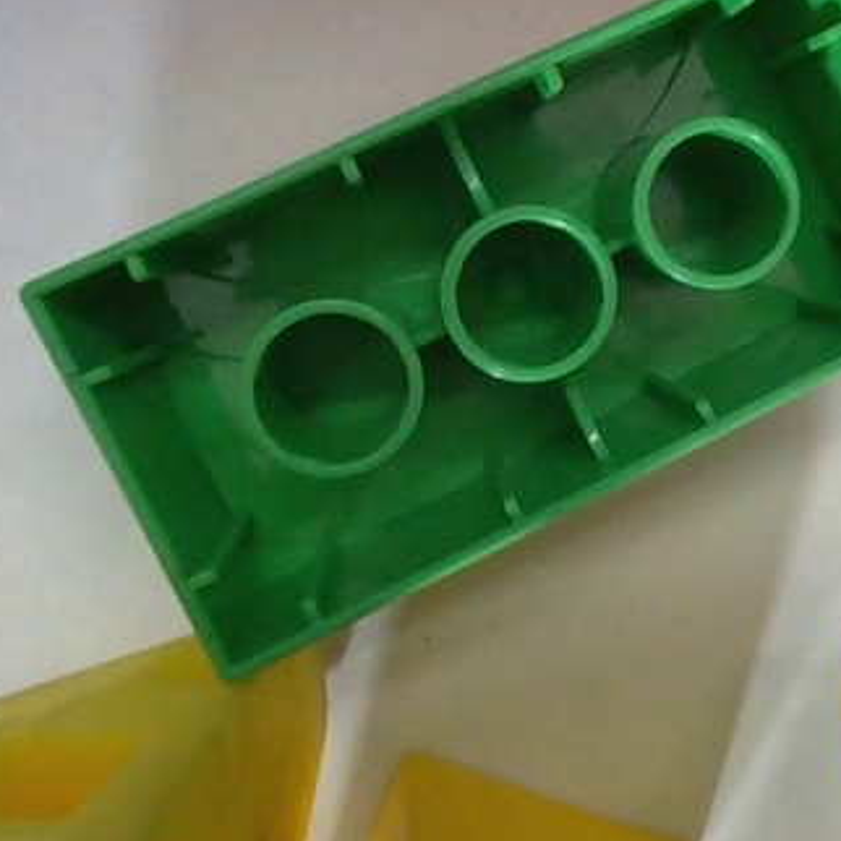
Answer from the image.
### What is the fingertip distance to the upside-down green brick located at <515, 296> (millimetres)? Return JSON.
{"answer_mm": 34}

